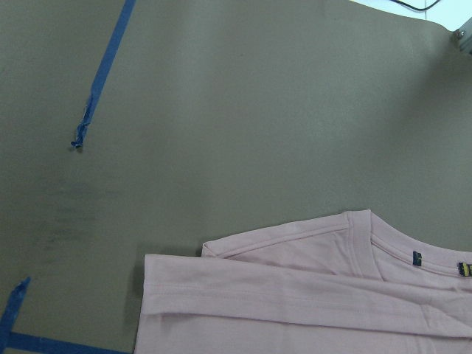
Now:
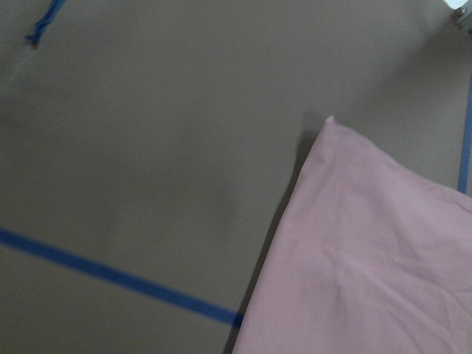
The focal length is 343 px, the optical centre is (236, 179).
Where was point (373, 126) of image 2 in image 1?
[400, 165]
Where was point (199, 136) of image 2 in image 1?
[245, 208]
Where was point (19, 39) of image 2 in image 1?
[63, 146]
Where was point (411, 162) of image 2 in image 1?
[440, 193]
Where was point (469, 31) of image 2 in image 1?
[470, 52]
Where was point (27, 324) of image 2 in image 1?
out of view
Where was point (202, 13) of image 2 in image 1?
[223, 85]
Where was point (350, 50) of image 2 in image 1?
[365, 93]
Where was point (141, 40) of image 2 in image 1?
[174, 124]
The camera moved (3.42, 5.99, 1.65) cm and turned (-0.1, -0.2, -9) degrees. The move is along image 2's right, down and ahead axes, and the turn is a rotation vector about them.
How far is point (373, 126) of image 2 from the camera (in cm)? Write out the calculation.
In image 1: (400, 165)
Lens distortion: small
With the camera's turn undone = (400, 165) rotated by (0.1, 0.2, 9) degrees = (402, 190)
Shift in y = 190 − 126 = 64 px
Pixels from centre = 190 − 179 = 11 px
Depth = (focal length × move down − pixels from centre × move ahead) / shift = (343 × 5.99 − 11 × 1.65) / 64 = (2054.57 − 18.15) / 64 = 2036.42 / 64 = 31.8 cm
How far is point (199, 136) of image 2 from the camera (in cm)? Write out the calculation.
In image 1: (245, 208)
Lens distortion: small
With the camera's turn undone = (245, 208) rotated by (0.1, 0.2, 9) degrees = (242, 209)
Shift in y = 209 − 136 = 73 px
Pixels from centre = 209 − 179 = 30 px
Depth = (focal length × move down − pixels from centre × move ahead) / shift = (343 × 5.99 − 30 × 1.65) / 73 = (2054.57 − 49.5) / 73 = 2005.07 / 73 = 27.5 cm
